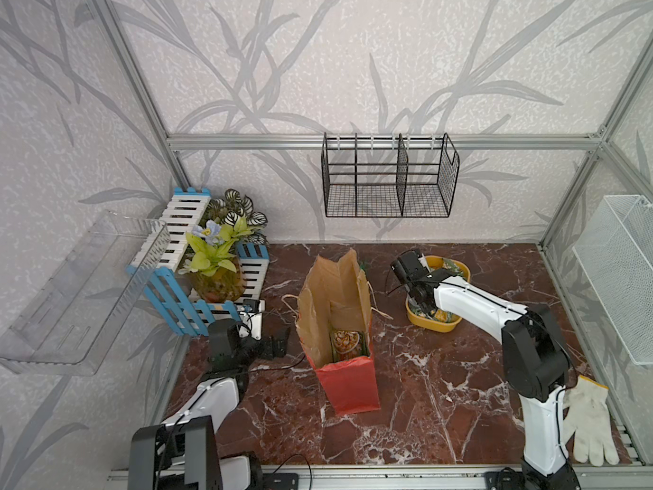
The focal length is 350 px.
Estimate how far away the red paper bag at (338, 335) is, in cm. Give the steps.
Endpoints: (331, 257), (345, 413)
Actual size ≈ 37.5 cm
Size in pixels = sqrt((345 - 331)^2 + (413 - 257)^2) = 157 px
Depth = focal length * actual size / size in pixels = 350 * 37.5 / 157 = 83.6 cm
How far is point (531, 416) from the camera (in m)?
0.600
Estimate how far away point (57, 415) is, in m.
0.652
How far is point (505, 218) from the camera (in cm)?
121.6
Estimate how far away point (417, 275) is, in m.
0.782
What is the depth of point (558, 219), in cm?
116.8
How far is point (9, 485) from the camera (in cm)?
56.2
